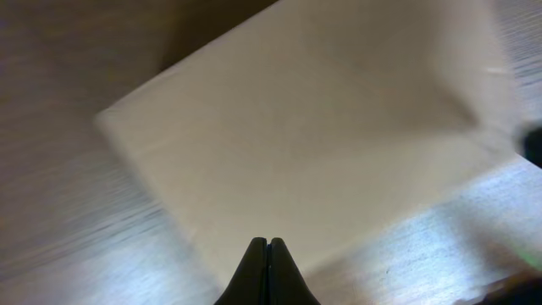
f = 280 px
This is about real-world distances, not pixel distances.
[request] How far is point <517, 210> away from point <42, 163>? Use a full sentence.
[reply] The Euclidean distance from point <517, 210> to point <42, 163> measures 52.6 centimetres.
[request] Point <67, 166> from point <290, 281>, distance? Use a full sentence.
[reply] Measured point to point, point <67, 166> and point <290, 281> are 26.8 centimetres apart.
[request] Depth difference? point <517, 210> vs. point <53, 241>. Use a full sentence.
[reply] The additional distance from the camera to point <517, 210>, beyond point <53, 241>, is 6.7 centimetres.
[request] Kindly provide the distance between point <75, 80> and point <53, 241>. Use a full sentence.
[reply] Measured in 3D, the distance from point <75, 80> to point <53, 241> is 16.6 centimetres.
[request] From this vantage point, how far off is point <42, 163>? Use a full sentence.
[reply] The image puts point <42, 163> at a depth of 24.5 centimetres.
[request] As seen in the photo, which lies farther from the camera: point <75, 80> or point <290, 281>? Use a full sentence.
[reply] Measured from the camera, the farther of point <75, 80> and point <290, 281> is point <75, 80>.
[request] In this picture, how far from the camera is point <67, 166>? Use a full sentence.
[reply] Point <67, 166> is at a depth of 24.9 centimetres.
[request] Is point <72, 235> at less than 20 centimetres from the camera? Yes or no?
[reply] no
